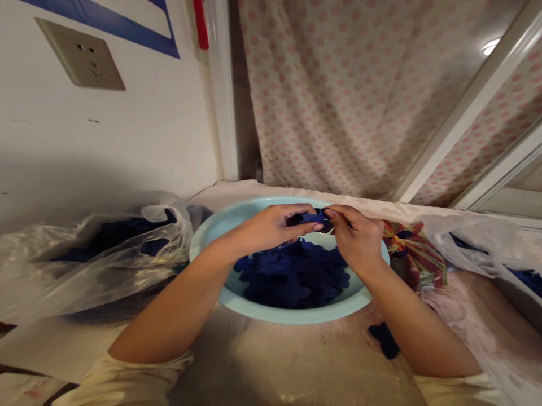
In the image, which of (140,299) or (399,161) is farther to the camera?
(399,161)

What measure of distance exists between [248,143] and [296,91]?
0.35m

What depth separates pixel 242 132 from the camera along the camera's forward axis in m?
0.87

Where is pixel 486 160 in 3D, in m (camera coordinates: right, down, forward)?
(0.915, -0.243, 0.629)

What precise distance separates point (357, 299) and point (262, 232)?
0.594 ft

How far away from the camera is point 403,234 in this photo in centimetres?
42.2

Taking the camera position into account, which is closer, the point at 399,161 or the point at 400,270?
the point at 400,270

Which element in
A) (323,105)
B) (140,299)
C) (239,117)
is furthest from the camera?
(239,117)

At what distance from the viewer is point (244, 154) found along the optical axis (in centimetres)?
97.1

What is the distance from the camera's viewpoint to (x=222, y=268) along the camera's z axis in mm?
201

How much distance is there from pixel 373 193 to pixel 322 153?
42.5 cm

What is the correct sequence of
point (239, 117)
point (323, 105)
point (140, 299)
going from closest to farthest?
1. point (140, 299)
2. point (323, 105)
3. point (239, 117)

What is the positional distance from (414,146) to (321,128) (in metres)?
0.40

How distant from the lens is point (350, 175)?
0.84m

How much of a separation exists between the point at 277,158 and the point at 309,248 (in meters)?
0.61

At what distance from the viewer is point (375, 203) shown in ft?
2.26

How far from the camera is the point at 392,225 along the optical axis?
1.357 ft

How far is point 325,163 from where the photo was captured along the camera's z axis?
78.4cm

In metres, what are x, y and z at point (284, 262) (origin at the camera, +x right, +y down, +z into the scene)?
(0.029, 0.152, 0.340)

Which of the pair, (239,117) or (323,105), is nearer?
(323,105)

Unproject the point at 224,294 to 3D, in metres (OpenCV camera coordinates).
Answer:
(-0.056, 0.155, 0.234)

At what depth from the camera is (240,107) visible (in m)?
0.76

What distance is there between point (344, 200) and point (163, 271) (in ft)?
2.10
